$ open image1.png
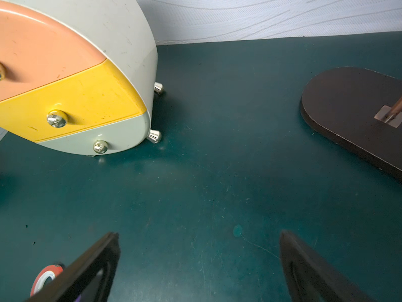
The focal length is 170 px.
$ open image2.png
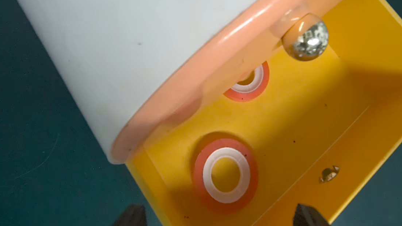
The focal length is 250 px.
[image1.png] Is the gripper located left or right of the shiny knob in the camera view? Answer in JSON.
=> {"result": "right"}
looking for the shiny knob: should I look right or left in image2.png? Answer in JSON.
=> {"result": "right"}
